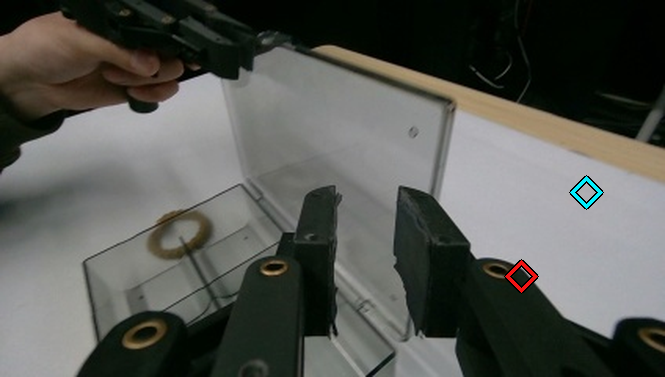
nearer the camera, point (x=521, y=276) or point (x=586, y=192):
point (x=521, y=276)
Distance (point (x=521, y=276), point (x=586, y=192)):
0.294 metres
